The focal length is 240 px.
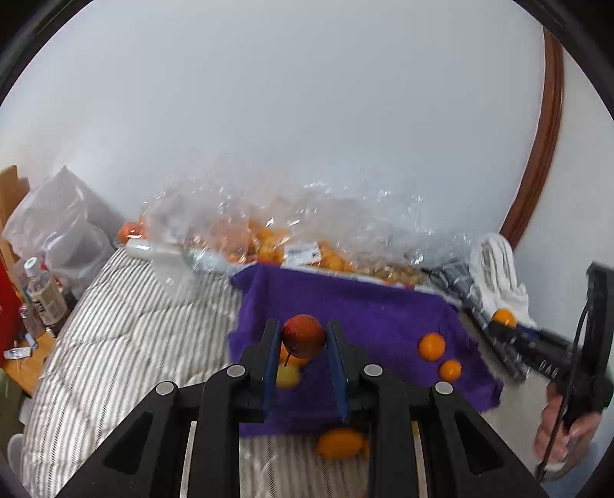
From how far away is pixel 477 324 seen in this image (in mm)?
397

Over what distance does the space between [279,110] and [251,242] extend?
231mm

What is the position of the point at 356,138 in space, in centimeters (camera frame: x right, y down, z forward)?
(9.3, -23.0, 37.6)

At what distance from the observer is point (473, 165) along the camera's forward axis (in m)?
0.422

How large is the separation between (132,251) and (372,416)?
1.229 feet

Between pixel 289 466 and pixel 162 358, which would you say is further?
pixel 162 358

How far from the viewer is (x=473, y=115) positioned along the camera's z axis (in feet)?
1.133

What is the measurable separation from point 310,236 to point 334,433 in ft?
1.003

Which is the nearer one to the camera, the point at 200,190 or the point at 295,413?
the point at 295,413

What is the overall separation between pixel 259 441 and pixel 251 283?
7.36 inches

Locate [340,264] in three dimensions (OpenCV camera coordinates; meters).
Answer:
(0.060, 0.000, 0.394)

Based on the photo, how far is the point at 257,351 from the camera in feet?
0.301

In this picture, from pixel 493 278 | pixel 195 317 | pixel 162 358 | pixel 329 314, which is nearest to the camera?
pixel 162 358

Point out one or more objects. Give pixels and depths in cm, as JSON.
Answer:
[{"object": "red fruit", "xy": [304, 334], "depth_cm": 11.6}]

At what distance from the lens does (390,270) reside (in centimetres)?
42.9

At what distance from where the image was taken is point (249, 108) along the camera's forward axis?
32.4cm

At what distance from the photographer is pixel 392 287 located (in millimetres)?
362

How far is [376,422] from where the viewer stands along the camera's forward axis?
54 mm
